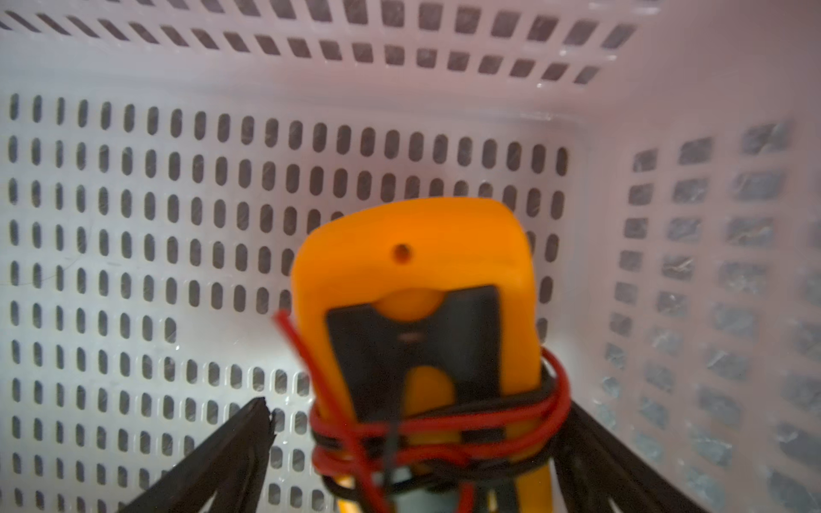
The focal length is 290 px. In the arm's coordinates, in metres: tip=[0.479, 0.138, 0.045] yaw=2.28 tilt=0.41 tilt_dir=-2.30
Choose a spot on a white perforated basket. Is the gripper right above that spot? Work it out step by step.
White perforated basket: at (133, 222)
Spot straight below the gripper: (407, 415)
Offset right in the picture: about -0.129 m
Offset up in the picture: about 0.060 m
Picture right, in the arm's axes = (cos(yaw), sin(yaw)) = (cos(2.28), sin(2.28)) = (-0.651, 0.759)
Picture up, in the arm's axes = (-sin(yaw), cos(yaw)) = (-0.759, -0.651)
Move = offset right * picture right + offset up * picture up = -0.129 * (-0.651, 0.759) + 0.060 * (-0.759, -0.651) = (0.038, -0.137) m
Goal = tip + move = (0.479, 0.138) + (0.038, -0.137) = (0.517, 0.001) m
Length of the move = sqrt(0.038^2 + (-0.137)^2) = 0.142 m
Lined up (within 0.02 m)? 0.142 >= 0.02, so no
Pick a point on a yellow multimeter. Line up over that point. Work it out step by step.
Yellow multimeter: at (414, 261)
Spot straight below the gripper: (407, 415)
Offset right in the picture: about 0.003 m
Offset up in the picture: about 0.050 m
Picture right, in the arm's axes = (cos(yaw), sin(yaw)) = (cos(2.28), sin(2.28)) = (-0.651, 0.759)
Picture up, in the arm's axes = (-sin(yaw), cos(yaw)) = (-0.759, -0.651)
Move = offset right * picture right + offset up * picture up = 0.003 * (-0.651, 0.759) + 0.050 * (-0.759, -0.651) = (-0.040, -0.030) m
Goal = tip + move = (0.479, 0.138) + (-0.040, -0.030) = (0.439, 0.108) m
Length of the move = sqrt((-0.040)^2 + (-0.030)^2) = 0.050 m
Lined up before moving (within 0.02 m)? 0.050 >= 0.02, so no
